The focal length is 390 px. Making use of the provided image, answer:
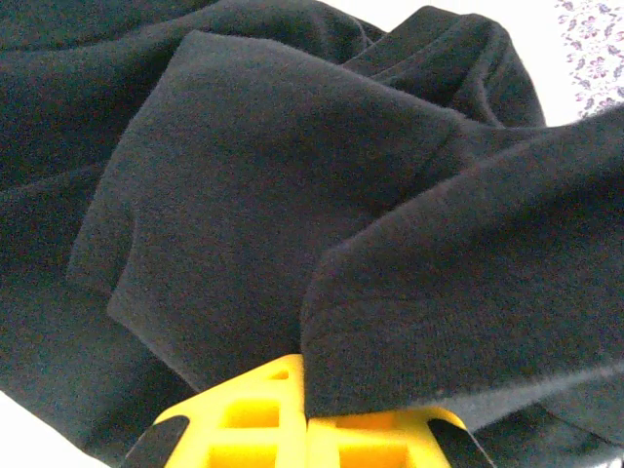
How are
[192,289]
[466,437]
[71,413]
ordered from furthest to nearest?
[71,413] → [192,289] → [466,437]

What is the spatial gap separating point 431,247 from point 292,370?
0.129ft

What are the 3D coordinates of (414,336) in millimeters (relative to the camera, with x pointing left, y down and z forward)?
(-19, 17, 65)

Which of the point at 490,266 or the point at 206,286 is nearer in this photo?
the point at 490,266

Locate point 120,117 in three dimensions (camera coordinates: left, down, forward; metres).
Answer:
(0.072, -0.046, 0.148)

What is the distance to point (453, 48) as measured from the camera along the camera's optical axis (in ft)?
0.540

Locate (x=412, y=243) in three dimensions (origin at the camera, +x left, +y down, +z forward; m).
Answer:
(-0.020, 0.001, 0.071)

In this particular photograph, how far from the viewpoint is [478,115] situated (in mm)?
154

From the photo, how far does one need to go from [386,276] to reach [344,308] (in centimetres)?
1.0

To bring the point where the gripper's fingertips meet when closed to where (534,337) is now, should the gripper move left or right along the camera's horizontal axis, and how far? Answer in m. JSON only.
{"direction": "right", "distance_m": 0.033}

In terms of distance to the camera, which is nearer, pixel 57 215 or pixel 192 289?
pixel 192 289

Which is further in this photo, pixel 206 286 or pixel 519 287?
pixel 206 286

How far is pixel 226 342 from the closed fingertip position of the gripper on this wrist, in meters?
0.028

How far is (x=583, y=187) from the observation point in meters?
0.061

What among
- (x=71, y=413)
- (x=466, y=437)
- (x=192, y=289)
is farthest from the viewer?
(x=71, y=413)

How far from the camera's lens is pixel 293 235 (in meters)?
0.121

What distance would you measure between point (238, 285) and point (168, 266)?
0.85 inches

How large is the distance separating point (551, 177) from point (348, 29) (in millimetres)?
187

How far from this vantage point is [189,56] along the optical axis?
136 millimetres

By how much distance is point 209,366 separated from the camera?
109 millimetres

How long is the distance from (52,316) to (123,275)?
0.042 m

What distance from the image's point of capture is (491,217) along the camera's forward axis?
0.066m

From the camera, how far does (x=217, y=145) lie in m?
0.121

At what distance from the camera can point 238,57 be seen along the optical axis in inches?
5.18

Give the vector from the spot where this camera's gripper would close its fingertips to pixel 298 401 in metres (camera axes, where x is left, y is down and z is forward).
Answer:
(0.002, -0.004, -0.024)

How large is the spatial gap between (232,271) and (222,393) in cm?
4.7

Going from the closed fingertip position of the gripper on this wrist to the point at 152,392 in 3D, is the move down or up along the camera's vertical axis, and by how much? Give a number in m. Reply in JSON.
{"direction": "down", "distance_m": 0.024}
